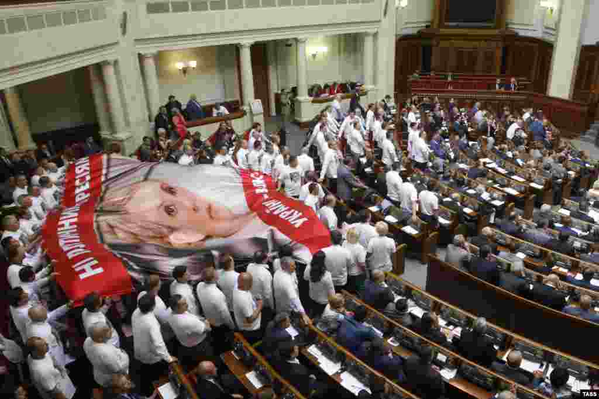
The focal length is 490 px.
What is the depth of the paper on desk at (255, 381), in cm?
520.7
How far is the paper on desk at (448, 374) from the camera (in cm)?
543.0
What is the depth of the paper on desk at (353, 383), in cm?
516.8
